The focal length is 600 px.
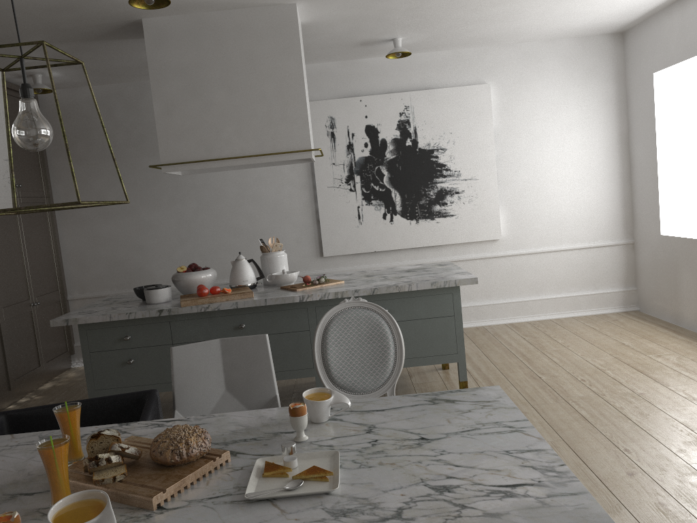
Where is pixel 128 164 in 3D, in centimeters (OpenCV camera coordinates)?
(-188, -83, 515)

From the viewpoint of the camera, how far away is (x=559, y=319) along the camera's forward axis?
5.26 m

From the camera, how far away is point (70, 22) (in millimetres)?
3438

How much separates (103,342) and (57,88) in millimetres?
2723

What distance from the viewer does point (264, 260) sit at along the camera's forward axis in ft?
12.6

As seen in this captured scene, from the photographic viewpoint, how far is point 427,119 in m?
5.10

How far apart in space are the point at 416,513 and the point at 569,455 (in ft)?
5.63

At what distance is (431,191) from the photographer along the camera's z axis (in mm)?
5164

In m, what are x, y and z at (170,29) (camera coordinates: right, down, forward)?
(-1.04, -1.35, 3.51)

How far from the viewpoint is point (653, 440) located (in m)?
2.73

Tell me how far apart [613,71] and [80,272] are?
16.0ft

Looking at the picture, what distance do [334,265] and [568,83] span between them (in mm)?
2518

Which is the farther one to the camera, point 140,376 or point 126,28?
point 126,28

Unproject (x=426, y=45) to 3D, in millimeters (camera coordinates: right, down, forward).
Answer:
(624, -1731, 4834)

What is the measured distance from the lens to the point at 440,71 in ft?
16.7

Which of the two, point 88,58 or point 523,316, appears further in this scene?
point 523,316

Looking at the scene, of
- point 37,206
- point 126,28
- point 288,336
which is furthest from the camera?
point 126,28

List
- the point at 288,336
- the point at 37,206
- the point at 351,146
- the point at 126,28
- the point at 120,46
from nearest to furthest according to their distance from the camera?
the point at 37,206 < the point at 288,336 < the point at 126,28 < the point at 120,46 < the point at 351,146

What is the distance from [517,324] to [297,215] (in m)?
2.12

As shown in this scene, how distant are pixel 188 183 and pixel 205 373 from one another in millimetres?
3205

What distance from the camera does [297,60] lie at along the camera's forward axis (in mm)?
3537

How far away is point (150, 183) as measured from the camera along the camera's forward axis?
5.17 meters

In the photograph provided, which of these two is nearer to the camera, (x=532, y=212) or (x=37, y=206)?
(x=37, y=206)
